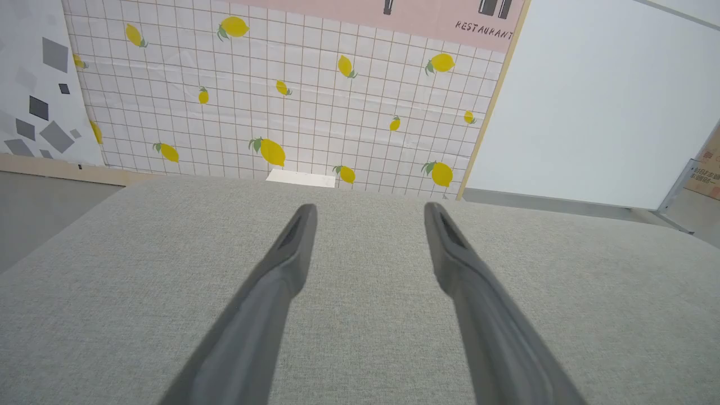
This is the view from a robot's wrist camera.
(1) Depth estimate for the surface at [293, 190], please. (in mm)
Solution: 429 millimeters
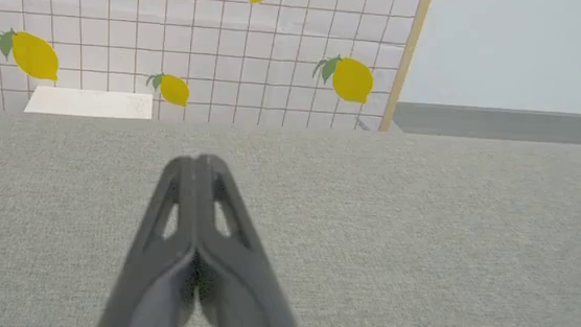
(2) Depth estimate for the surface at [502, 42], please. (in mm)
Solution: 1213 millimeters
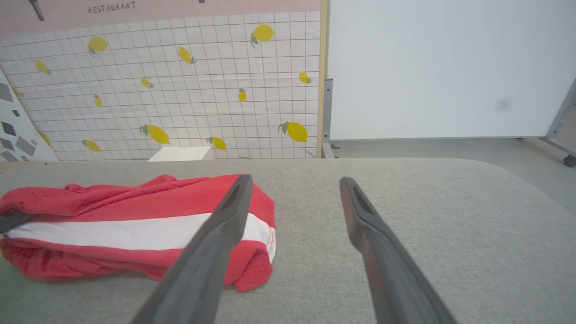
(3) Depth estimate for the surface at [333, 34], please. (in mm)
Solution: 837 millimeters
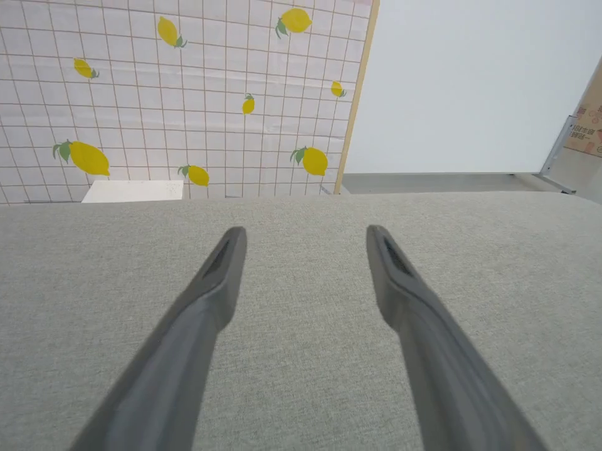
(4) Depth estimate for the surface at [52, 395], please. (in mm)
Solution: 161 millimeters
